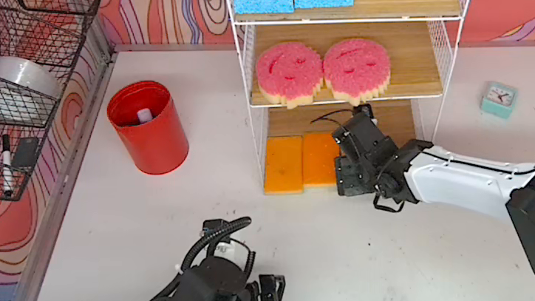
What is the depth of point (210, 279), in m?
0.580
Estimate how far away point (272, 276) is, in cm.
70.7
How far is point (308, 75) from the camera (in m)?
0.798
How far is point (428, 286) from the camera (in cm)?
88.9
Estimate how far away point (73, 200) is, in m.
0.986
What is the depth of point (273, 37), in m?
0.913
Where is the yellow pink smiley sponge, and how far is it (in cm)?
(356, 69), 80.6 cm
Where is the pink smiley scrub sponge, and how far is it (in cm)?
(289, 71), 80.6 cm
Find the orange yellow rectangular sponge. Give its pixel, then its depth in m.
(284, 157), 1.004 m
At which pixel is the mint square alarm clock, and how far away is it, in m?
(497, 97), 1.122 m
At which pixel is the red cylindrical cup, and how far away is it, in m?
(145, 112), 1.005 m
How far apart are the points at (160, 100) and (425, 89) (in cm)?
46.6
